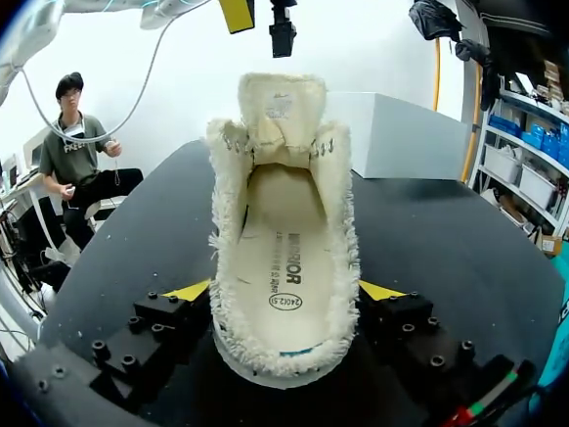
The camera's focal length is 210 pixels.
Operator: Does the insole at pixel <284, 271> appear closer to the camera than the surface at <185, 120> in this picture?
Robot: yes
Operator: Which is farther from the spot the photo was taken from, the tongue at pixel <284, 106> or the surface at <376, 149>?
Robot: In this photo, of the tongue at pixel <284, 106> and the surface at <376, 149>, the more distant one is the surface at <376, 149>.
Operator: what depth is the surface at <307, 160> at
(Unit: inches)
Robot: The distance between the lens and the surface at <307, 160> is 6.9 inches.
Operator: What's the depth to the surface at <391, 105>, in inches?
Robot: Along the camera's viewing axis, the surface at <391, 105> is 10.1 inches out.
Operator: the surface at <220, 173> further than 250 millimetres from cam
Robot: no
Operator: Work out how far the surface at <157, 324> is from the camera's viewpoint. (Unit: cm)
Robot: The surface at <157, 324> appears at a camera distance of 6.2 centimetres.
